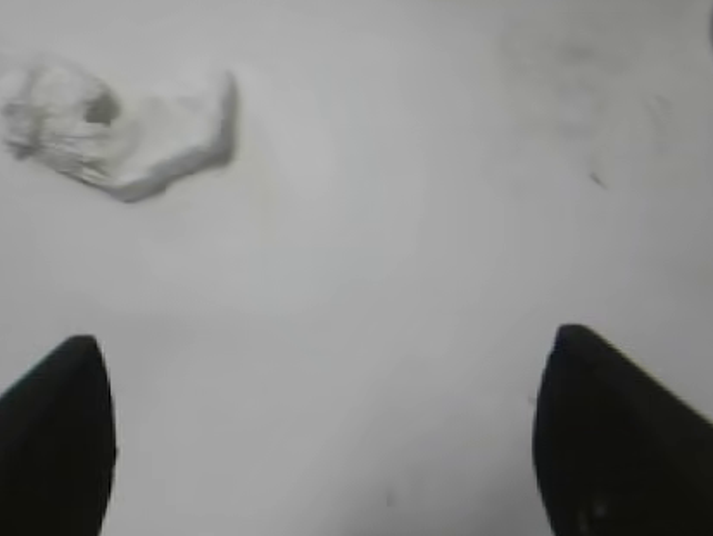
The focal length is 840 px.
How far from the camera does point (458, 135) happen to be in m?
0.30

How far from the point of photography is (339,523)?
0.30 metres

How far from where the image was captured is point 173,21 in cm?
30.5

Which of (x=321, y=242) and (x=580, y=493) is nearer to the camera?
(x=580, y=493)

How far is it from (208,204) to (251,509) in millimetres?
107

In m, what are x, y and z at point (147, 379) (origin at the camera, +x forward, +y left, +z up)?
(0.301, 0.074, -0.039)

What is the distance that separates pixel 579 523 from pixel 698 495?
0.098 feet

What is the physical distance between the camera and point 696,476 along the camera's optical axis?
3.28 inches

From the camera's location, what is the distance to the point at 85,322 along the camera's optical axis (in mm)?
302

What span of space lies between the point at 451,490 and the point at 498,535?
0.83 inches

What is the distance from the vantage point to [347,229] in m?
0.30

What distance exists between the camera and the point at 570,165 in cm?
29.7

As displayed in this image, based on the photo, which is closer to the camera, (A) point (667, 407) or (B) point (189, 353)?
(A) point (667, 407)

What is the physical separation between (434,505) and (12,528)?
8.81 inches

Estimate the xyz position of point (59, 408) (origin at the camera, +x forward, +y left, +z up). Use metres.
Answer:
(0.099, 0.035, -0.016)

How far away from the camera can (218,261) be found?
30.1 centimetres

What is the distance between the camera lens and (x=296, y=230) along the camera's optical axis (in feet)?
0.98

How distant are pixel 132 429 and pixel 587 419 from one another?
228 mm

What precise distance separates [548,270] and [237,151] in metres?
0.12

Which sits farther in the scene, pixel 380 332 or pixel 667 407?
pixel 380 332

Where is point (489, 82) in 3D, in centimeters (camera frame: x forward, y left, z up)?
(29.9, -4.7, 6.6)
